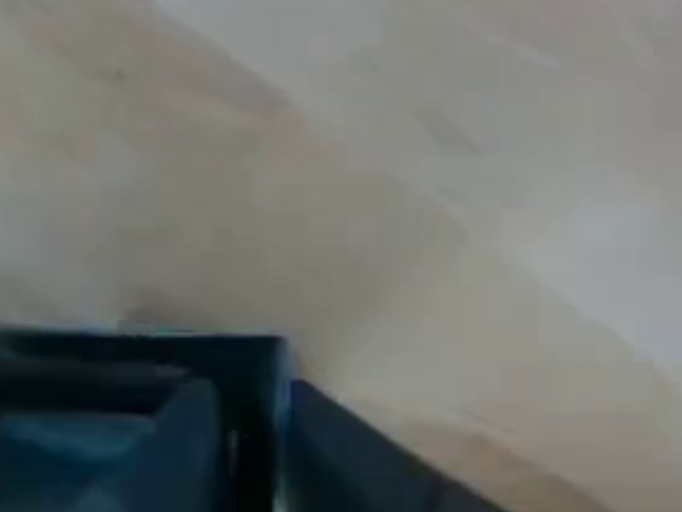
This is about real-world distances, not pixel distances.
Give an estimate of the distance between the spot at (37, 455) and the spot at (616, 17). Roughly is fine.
~3 inches
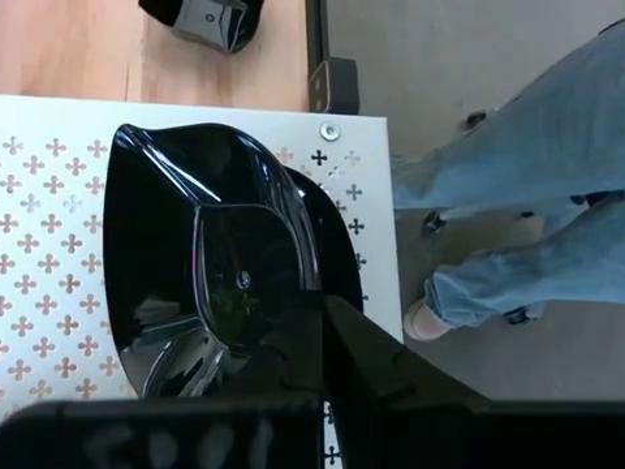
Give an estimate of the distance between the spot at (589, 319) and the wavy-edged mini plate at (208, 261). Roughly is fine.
~62 inches
